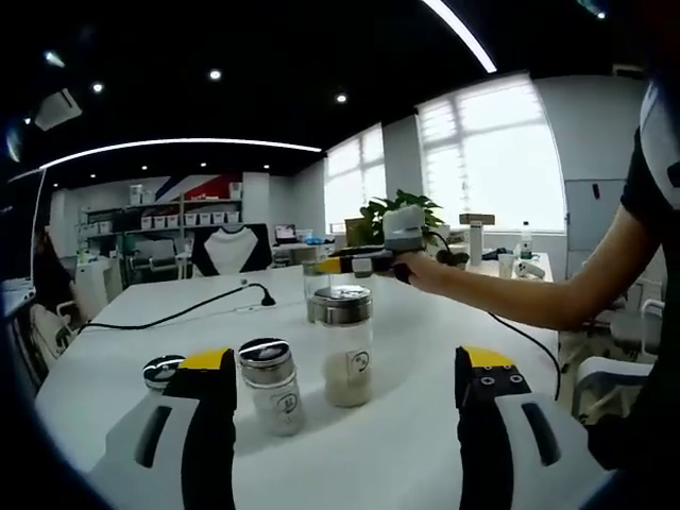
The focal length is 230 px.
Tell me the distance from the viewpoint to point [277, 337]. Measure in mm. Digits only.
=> 362
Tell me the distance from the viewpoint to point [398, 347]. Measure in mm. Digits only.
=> 316
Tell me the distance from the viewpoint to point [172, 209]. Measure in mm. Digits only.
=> 3711
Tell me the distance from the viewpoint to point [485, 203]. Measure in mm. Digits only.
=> 2030
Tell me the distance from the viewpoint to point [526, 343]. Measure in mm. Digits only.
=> 248
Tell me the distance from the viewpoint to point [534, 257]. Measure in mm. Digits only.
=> 977
